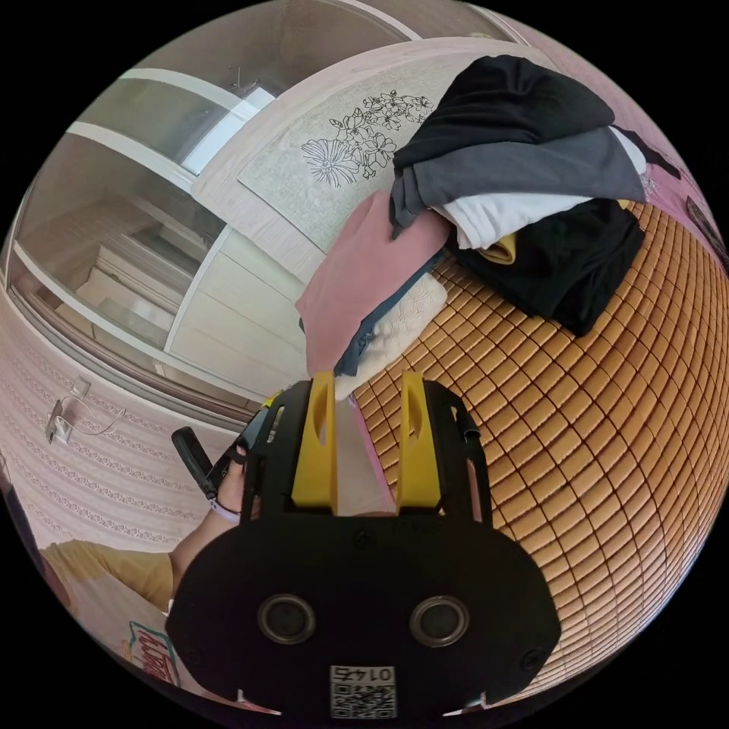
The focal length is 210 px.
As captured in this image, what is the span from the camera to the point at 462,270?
33.9 cm
